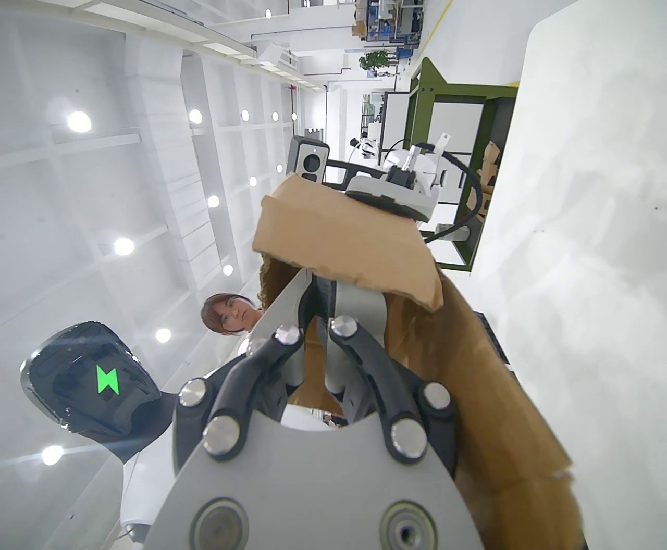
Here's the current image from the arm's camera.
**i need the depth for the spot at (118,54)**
The camera is 10.5 feet from the spot at (118,54).

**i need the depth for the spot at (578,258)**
The camera is 1.0 feet from the spot at (578,258).

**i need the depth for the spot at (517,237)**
The camera is 1.5 feet from the spot at (517,237).

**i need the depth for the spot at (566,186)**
The camera is 1.1 feet from the spot at (566,186).

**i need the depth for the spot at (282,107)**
The camera is 20.9 feet from the spot at (282,107).

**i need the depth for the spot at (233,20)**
The camera is 13.4 feet from the spot at (233,20).

